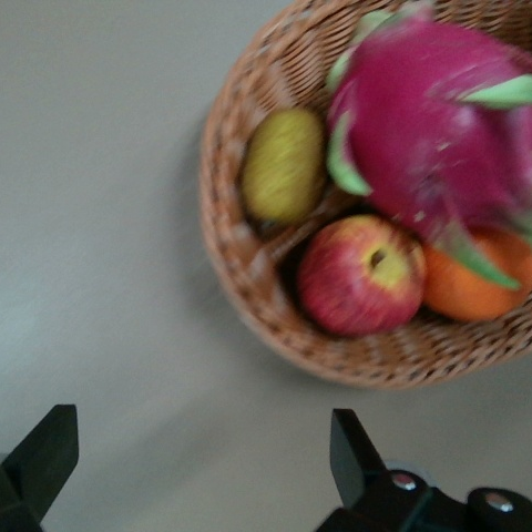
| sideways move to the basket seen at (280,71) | Right: 3.9 centimeters. |
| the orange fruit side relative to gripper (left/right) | Right. |
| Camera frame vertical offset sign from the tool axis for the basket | Up. |
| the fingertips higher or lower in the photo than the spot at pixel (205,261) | Lower. |
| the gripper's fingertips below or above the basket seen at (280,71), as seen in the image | Below. |
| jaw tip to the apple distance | 12.6 centimeters. |
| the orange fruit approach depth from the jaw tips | 8.9 centimeters. |
